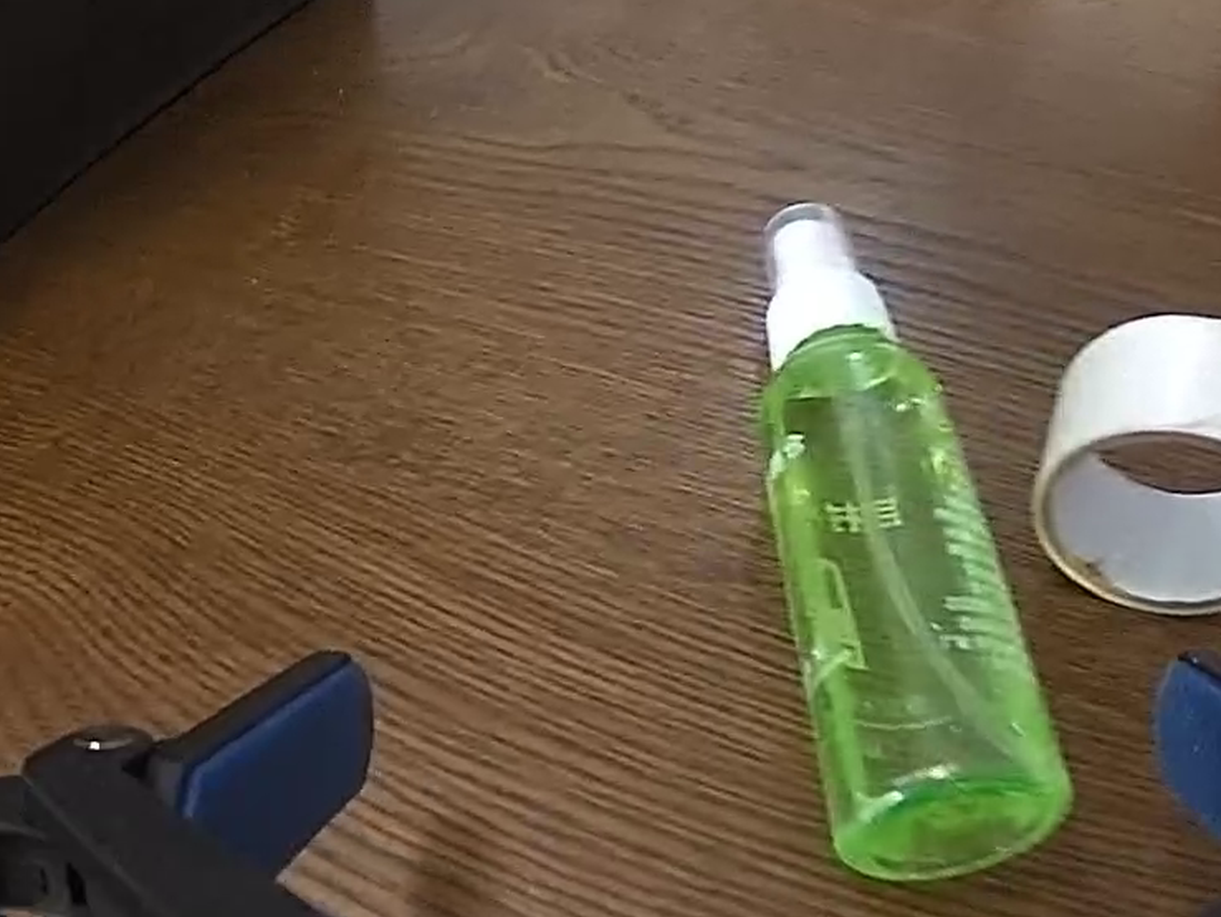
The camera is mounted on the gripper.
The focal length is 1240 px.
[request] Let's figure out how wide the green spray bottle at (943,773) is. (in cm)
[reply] Probably around 3.0 cm.
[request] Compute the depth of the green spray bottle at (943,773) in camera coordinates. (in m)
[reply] Somewhere near 0.146 m.
